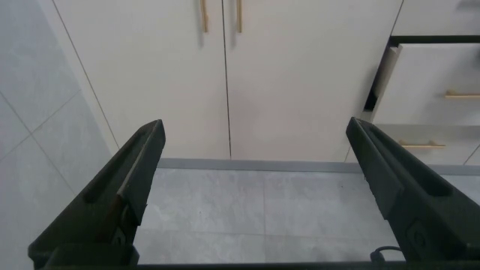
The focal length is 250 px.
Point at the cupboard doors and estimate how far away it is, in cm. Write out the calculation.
Position in the image: (301, 75)
Opposite edges: (228, 80), (372, 80)
Apparent span = 372 - 228 = 144 px
True span ≈ 38.6 cm
Depth = focal length × true span / apparent span = 250 × 38.6 / 144 = 67.0 cm
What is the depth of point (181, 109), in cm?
73.1
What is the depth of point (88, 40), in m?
0.599
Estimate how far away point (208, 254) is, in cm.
73.9
